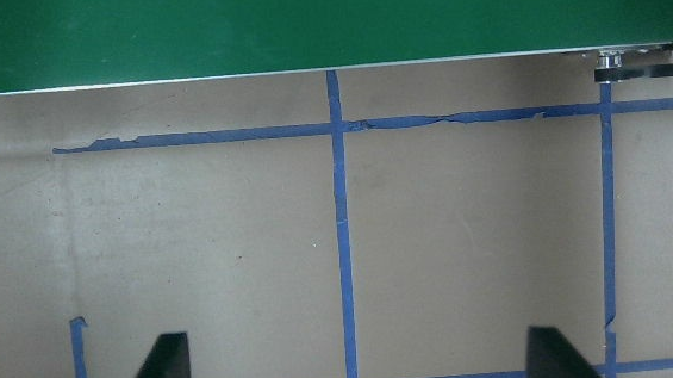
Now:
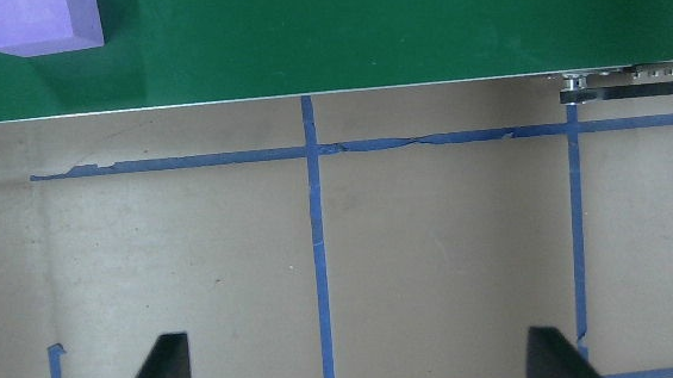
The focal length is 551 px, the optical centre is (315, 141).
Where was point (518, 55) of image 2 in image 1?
[555, 30]
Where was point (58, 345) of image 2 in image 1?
[81, 318]
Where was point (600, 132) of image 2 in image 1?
[635, 113]
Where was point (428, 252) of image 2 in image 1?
[453, 232]
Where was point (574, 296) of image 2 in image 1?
[603, 280]
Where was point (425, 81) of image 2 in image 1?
[457, 56]
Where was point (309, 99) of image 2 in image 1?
[334, 75]
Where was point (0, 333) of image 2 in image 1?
[23, 305]
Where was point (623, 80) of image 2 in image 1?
[661, 58]
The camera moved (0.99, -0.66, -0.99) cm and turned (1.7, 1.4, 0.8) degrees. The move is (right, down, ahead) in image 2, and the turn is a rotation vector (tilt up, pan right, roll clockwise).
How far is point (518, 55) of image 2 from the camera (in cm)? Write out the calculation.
Match in image 1: (555, 30)
Lens distortion: small
With the camera's turn undone = (555, 30) rotated by (-1.7, -1.4, -0.8) degrees = (536, 45)
Disparity in x = 536 - 518 = 18 px
Pixels from centre = 536 - 315 = 221 px
Depth = (focal length * move right - pixels from centre * move ahead) / disparity = (551 * 0.99 - 221 * (-0.99)) / 18 = (545.49 - (-218.79)) / 18 = 764.28 / 18 = 42.5 cm
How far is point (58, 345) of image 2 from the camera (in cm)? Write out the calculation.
Match in image 1: (81, 318)
Lens distortion: small
With the camera's turn undone = (81, 318) rotated by (-1.7, -1.4, -0.8) degrees = (65, 342)
Disparity in x = 65 - 58 = 7 px, too small to triangulate
Depth ≈ 50.8 cm
